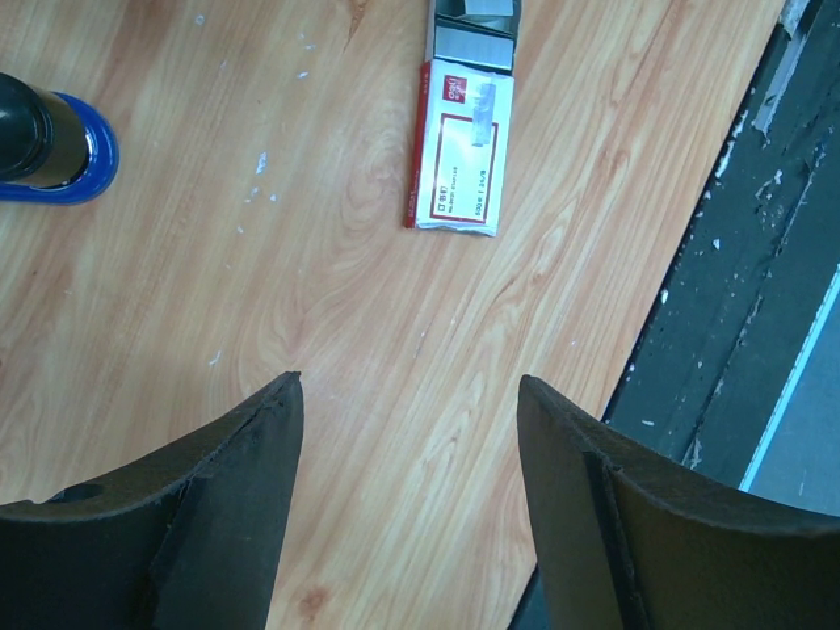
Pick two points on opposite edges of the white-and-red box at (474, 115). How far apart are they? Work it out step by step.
Real size: about 4.0 cm
Edges: (419, 109), (509, 119)
Apparent size = sqrt((509 - 419)^2 + (119 - 109)^2) = 91 px
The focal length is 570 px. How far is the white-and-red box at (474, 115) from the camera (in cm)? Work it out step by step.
Distance = focal length * real size / apparent size = 570 * 4.0 / 91 = 25.1 cm
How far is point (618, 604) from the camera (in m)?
0.077
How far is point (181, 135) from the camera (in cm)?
20.9
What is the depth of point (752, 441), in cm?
34.5
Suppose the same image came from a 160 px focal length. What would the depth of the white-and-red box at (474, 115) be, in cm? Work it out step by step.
Distance = focal length * real size / apparent size = 160 * 4.0 / 91 = 7.0 cm
